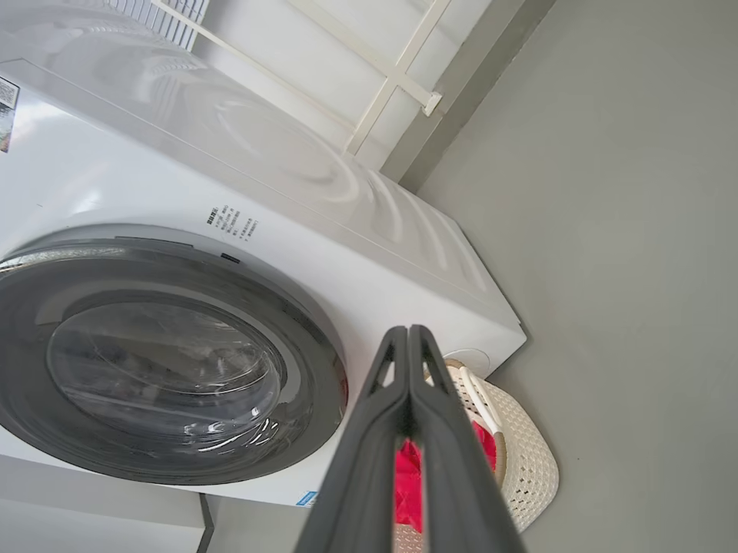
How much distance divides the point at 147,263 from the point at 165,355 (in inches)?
8.62

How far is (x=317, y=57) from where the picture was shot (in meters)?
1.01

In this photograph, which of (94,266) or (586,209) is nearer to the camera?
(94,266)

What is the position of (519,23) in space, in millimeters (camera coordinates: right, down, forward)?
(382, -646, 917)

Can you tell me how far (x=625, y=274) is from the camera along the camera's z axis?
453 millimetres

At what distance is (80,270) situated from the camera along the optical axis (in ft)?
1.20

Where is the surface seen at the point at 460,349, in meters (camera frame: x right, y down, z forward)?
(0.130, 0.104, 0.532)

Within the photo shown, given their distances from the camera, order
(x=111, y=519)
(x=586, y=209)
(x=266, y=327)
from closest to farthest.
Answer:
1. (x=266, y=327)
2. (x=586, y=209)
3. (x=111, y=519)

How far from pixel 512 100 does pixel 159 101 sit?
28.85 inches

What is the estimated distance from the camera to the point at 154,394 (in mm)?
559

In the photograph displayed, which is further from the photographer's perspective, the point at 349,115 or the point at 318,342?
the point at 349,115

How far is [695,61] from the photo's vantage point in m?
0.47

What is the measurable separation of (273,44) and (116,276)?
855mm

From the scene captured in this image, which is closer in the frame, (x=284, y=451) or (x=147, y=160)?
(x=147, y=160)

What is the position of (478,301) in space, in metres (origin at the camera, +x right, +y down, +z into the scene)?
(0.155, 0.035, 0.525)

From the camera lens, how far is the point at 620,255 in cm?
46.9

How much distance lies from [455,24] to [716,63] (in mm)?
764

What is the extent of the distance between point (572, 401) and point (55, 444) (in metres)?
0.69

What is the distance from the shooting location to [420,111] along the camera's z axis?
1.07m

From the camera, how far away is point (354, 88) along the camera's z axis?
1.06 m

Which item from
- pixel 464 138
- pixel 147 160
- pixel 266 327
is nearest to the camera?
pixel 147 160

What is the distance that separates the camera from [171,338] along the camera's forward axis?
0.52m

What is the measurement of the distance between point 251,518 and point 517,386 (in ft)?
3.67
